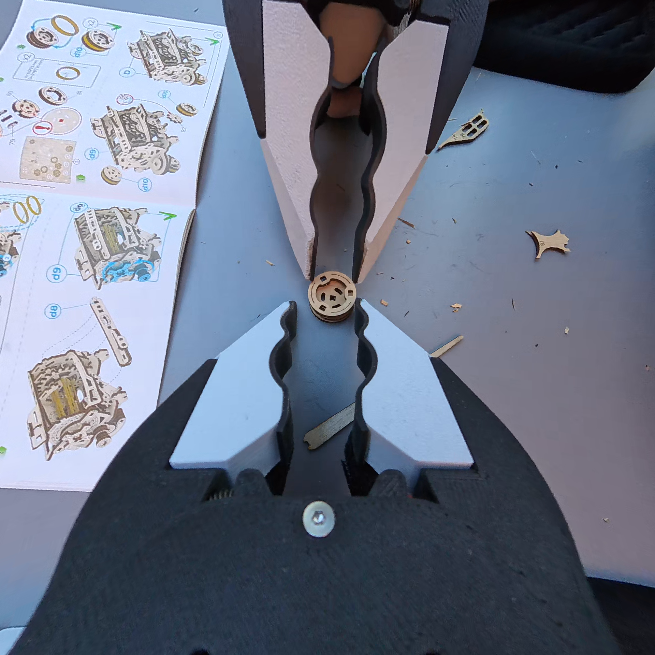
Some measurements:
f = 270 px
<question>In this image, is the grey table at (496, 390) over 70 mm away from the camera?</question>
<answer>Yes.</answer>
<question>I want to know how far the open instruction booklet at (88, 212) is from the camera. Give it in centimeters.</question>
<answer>15.5 cm.</answer>
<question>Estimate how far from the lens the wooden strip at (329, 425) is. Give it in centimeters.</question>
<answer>14.1 cm.</answer>
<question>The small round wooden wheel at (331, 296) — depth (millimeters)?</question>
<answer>155 mm.</answer>
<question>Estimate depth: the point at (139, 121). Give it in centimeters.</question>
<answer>17.2 cm.</answer>
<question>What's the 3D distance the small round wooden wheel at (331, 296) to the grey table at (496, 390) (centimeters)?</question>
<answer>10.7 cm.</answer>
